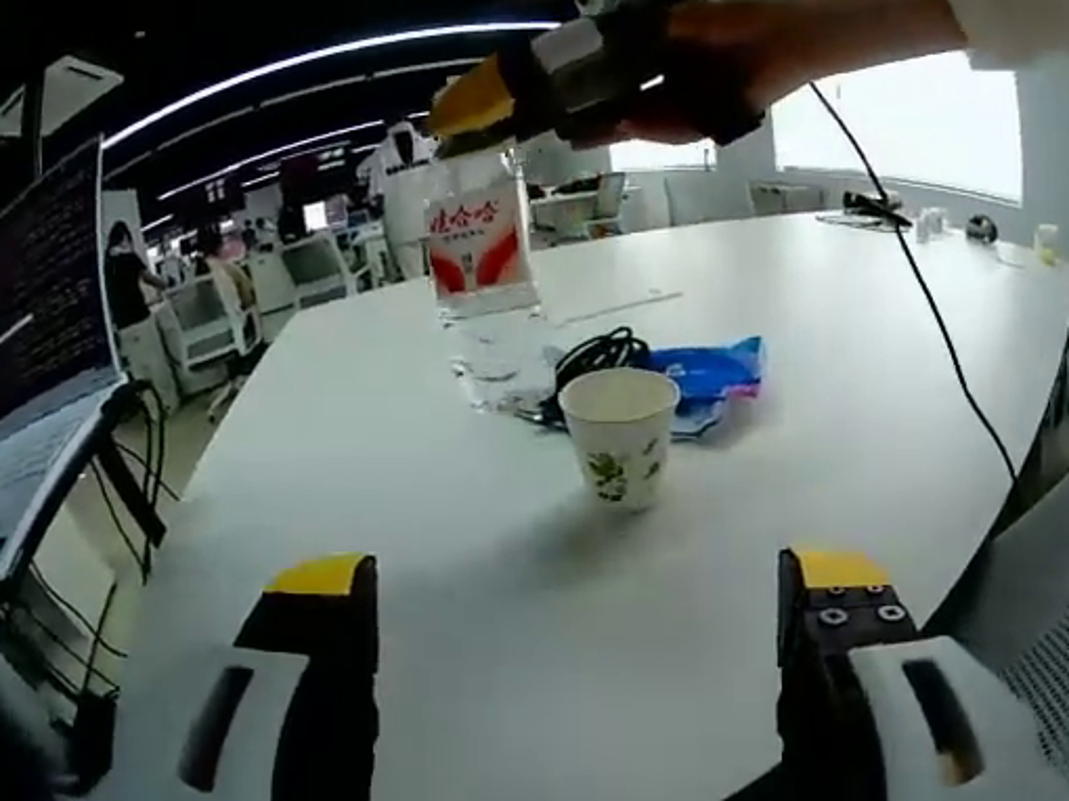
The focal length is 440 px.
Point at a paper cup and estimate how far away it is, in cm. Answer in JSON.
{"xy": [619, 435], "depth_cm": 25.0}
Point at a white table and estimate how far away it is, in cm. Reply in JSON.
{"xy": [522, 661], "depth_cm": 19.0}
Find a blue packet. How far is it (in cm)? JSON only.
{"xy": [715, 374], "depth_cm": 38.6}
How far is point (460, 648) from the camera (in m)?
0.198
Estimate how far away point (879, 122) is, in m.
1.858
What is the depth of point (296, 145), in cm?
439.0
